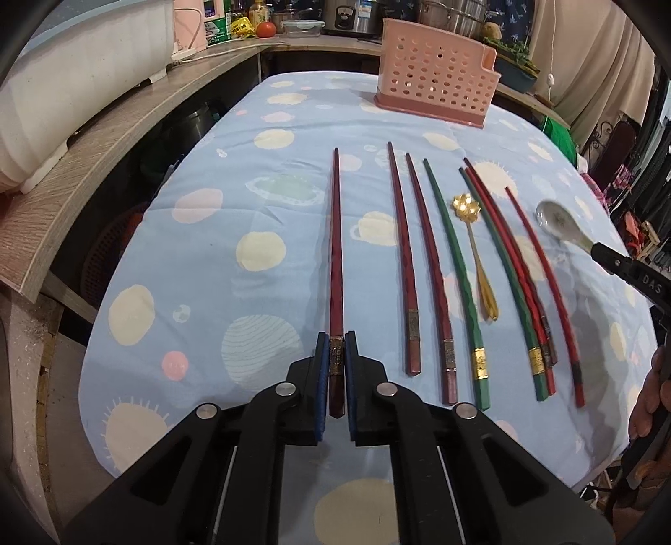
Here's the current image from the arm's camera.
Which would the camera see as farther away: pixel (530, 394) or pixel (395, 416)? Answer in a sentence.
I think pixel (530, 394).
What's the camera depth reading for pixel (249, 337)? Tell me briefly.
About 0.141 m from the camera.
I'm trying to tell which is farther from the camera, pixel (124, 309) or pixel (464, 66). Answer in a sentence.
My answer is pixel (464, 66).
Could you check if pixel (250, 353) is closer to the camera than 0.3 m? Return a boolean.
true
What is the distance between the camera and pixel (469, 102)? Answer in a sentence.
It's roughly 0.293 m from the lens.
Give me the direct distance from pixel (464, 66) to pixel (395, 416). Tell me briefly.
Just about 0.410 m.
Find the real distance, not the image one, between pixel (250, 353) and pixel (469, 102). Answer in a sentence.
It comes to 0.428 m.
